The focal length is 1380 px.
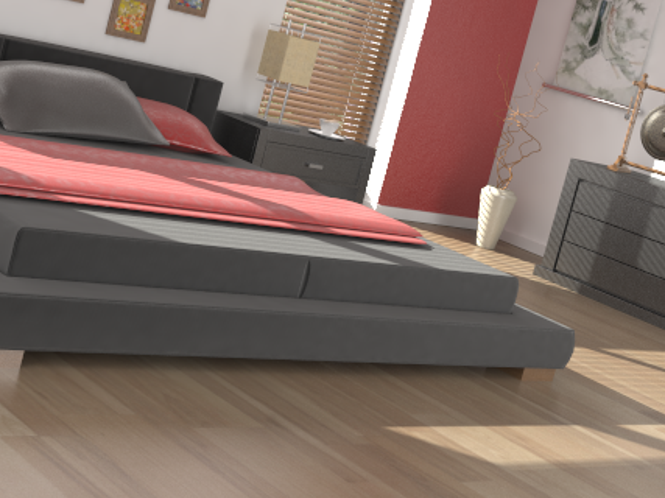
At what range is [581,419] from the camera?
4.23m

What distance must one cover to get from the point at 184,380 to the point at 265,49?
119 inches

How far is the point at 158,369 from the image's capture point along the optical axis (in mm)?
3615

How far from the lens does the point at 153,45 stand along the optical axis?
20.1ft

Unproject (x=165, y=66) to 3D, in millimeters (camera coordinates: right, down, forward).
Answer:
(-748, -823, 6202)

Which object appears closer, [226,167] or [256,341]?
[256,341]

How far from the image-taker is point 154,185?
4.17 metres

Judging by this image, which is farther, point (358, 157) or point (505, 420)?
point (358, 157)

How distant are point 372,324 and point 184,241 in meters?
0.63

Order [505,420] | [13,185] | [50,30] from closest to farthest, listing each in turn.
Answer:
[13,185] < [505,420] < [50,30]

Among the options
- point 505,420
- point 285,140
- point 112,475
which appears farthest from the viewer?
point 285,140

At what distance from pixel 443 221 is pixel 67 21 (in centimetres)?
268

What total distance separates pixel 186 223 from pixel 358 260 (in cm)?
53

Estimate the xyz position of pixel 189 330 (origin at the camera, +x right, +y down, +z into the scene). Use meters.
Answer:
(-0.37, 0.21, 3.59)

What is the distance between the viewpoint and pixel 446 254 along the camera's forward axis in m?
4.68

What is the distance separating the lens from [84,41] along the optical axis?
5.91 m

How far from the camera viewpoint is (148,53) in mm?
6127

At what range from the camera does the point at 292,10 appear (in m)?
6.89

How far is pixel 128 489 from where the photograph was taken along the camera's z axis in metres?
2.77

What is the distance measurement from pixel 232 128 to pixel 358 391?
101 inches

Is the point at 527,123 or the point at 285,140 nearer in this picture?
the point at 285,140

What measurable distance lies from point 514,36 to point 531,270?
148 cm

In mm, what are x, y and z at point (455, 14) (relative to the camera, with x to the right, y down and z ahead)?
(661, -1260, 7340)
